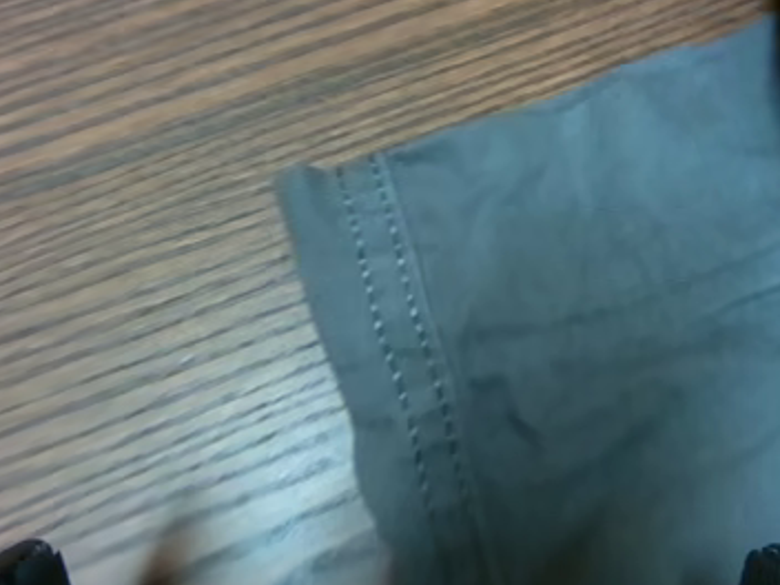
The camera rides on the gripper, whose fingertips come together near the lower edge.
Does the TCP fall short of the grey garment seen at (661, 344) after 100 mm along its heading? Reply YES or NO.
NO
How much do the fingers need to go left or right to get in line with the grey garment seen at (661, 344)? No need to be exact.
0.05 m right.
